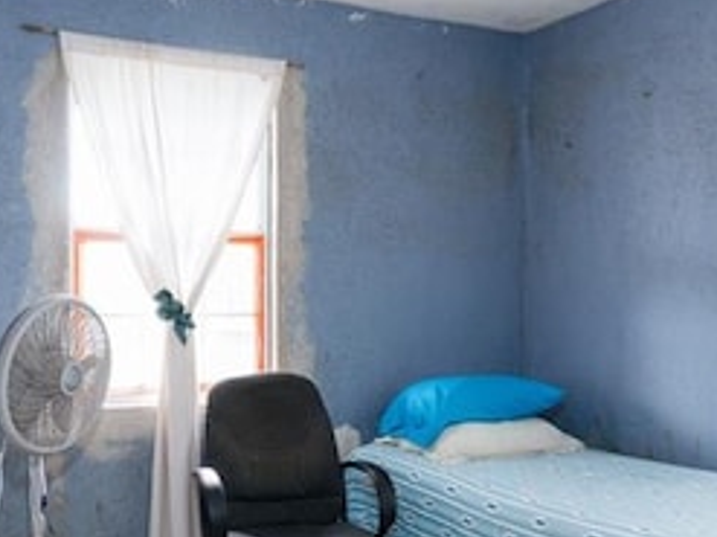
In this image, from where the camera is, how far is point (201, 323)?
3.48m

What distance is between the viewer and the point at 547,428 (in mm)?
3580

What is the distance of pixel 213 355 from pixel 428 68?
171 cm

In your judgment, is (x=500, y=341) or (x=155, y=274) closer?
(x=155, y=274)

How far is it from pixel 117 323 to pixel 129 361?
167mm

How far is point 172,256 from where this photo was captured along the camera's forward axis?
3.30 meters

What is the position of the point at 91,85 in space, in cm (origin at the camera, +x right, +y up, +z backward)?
(-106, 71, -319)

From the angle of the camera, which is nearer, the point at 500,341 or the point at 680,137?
the point at 680,137

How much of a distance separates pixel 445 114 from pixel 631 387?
153 centimetres

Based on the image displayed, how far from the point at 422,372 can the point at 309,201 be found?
0.99 m

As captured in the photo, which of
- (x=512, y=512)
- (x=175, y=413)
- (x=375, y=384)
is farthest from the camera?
(x=375, y=384)

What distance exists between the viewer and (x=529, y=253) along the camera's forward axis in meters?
4.24

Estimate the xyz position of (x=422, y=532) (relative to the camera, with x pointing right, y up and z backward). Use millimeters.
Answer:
(232, -1009, -3084)

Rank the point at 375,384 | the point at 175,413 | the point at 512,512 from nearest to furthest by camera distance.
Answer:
the point at 512,512 < the point at 175,413 < the point at 375,384

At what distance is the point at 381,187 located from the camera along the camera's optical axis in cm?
387

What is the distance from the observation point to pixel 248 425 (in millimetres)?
3130

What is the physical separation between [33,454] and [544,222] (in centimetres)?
264

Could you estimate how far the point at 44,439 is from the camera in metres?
2.67

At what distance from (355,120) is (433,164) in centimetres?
46

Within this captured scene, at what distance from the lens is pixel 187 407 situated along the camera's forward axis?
10.6 ft

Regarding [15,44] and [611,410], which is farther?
[611,410]

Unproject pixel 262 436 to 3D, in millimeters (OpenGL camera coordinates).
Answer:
(-383, -663, -3140)

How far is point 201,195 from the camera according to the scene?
11.1ft
